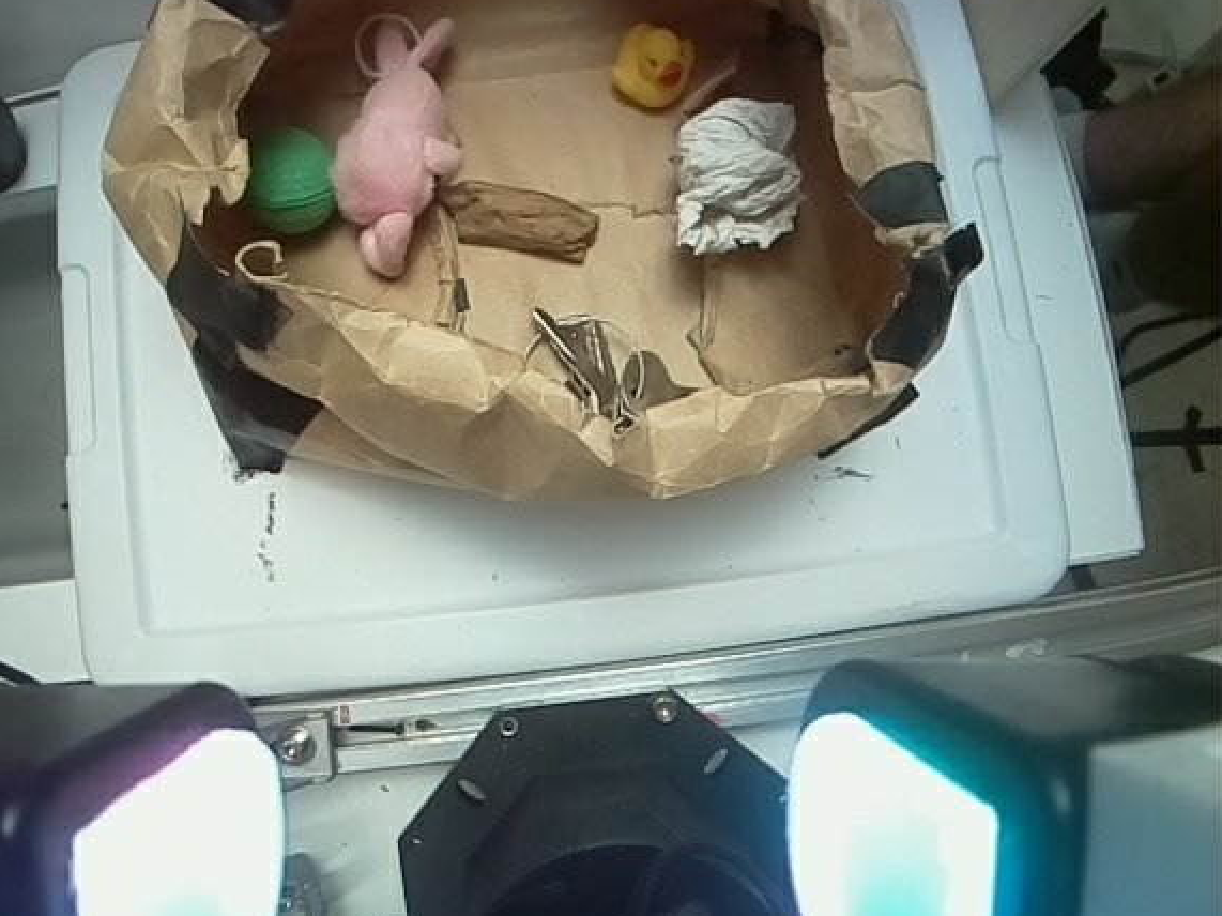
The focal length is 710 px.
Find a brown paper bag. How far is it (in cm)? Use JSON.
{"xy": [797, 343], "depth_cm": 28.5}
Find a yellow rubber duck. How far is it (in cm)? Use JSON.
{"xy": [655, 60], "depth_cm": 28.3}
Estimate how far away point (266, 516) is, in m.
0.290
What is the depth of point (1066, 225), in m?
0.286
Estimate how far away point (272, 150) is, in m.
0.274
